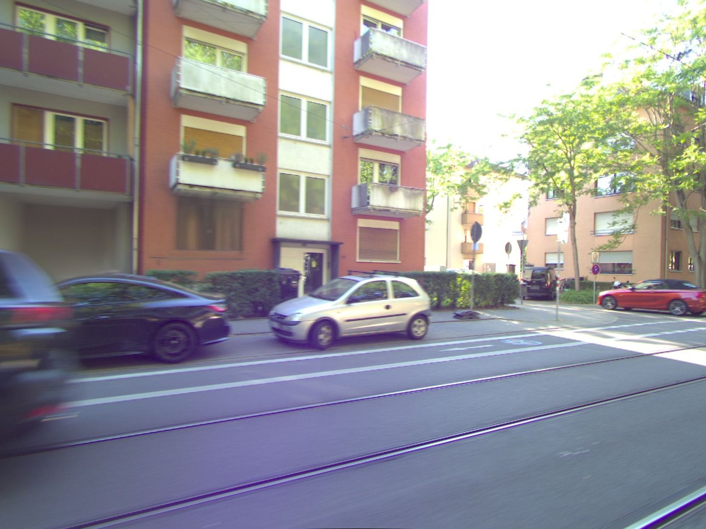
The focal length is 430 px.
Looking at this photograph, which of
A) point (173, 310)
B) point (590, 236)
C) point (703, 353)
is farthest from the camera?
point (590, 236)

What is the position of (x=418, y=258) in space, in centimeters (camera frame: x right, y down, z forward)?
(285, -24, 1892)

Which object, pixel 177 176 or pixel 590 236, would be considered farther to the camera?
pixel 590 236

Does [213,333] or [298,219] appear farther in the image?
[298,219]

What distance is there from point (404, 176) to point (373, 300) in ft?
33.5

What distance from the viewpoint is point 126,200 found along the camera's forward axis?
44.7ft

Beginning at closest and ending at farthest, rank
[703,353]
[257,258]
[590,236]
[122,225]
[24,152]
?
[703,353] → [24,152] → [122,225] → [257,258] → [590,236]

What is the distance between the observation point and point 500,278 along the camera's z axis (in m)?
17.6

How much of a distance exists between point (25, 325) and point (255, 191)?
11418mm

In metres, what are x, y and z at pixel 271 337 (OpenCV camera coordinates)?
(-1.74, 1.49, 9.30)

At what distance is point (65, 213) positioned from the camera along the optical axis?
13.0 metres

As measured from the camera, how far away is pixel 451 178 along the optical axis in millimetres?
43306

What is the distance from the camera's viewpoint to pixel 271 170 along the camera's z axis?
51.0 ft

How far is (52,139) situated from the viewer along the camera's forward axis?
1298cm

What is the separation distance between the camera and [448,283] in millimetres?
16566

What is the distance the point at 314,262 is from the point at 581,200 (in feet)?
86.3

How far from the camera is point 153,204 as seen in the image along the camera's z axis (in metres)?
13.6

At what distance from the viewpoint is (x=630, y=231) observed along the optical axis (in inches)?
1222

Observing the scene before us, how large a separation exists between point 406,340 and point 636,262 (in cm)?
2868

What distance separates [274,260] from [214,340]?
7.46m

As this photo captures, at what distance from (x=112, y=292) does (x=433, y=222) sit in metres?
43.5

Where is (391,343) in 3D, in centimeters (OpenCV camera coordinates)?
(81, 157, 902)
